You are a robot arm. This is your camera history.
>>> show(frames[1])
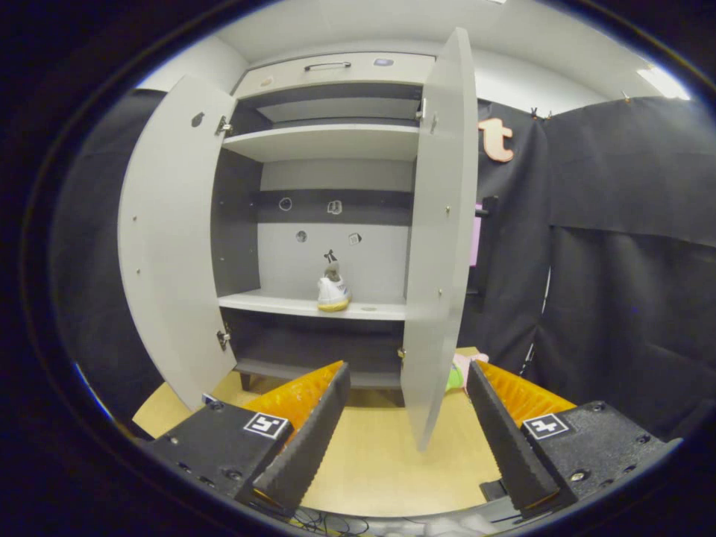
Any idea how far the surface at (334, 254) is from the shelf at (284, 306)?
11.9 in
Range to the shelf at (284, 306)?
20.8 in
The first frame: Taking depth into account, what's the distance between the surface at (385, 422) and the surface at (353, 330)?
15.5 in
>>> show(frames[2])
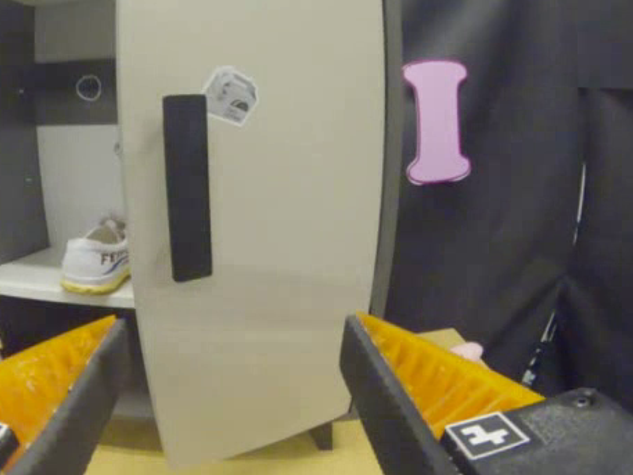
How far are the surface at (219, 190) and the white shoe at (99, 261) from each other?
8.6 in
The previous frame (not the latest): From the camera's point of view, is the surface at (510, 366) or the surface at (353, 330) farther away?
the surface at (510, 366)
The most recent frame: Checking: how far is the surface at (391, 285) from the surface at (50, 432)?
44.5 in
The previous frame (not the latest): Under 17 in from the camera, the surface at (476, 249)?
no
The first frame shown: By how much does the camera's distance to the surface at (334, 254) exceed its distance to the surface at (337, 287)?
9.6 in
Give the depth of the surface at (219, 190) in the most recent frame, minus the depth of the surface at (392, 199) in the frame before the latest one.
-14.1 in
